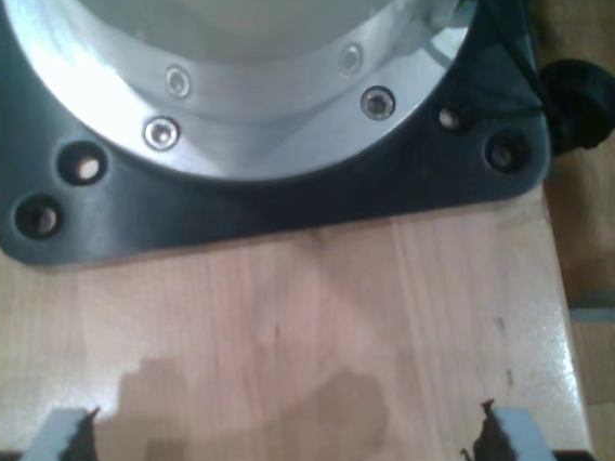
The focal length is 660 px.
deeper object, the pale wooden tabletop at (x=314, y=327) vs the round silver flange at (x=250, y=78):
The pale wooden tabletop
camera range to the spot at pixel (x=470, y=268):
7.0 inches
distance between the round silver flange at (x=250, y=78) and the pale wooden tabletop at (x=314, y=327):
3.4 inches
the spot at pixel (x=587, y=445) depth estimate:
6.9 inches
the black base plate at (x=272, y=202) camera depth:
6.3 inches
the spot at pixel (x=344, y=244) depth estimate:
7.0 inches
